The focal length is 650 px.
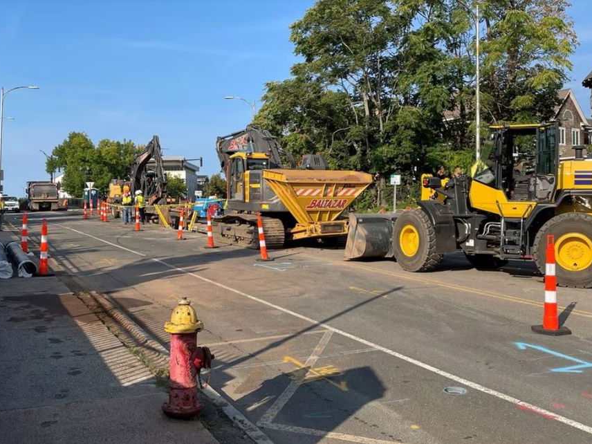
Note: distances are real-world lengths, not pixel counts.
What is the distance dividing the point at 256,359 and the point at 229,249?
1212 cm

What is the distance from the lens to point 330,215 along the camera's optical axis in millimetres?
18800

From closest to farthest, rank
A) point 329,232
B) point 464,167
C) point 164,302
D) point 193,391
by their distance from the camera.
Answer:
point 193,391
point 164,302
point 329,232
point 464,167

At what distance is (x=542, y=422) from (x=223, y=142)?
19330 millimetres

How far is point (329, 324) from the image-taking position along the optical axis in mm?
8705

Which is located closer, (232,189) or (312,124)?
(232,189)

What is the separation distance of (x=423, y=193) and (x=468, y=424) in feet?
43.7

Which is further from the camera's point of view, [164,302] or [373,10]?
[373,10]

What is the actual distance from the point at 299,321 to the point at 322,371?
237 cm

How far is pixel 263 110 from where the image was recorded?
141 ft

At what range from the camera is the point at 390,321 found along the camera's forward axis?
8.86 m

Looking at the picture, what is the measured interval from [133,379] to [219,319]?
3.02 meters

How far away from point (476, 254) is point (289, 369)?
26.6ft

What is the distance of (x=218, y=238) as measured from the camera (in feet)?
72.3

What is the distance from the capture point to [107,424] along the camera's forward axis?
4.96 metres

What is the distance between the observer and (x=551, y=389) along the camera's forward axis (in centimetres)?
594

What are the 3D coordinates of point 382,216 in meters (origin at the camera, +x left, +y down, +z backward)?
(-2.15, -0.15, -16.08)

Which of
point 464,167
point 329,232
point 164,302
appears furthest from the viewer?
point 464,167

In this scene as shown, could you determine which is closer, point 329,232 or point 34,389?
point 34,389

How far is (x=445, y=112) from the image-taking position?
149ft

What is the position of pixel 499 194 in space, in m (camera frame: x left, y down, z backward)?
(-4.02, -0.54, -12.85)

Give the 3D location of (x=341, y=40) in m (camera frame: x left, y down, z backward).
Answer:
(-2.81, -11.26, -40.29)

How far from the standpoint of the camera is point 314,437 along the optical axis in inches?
195
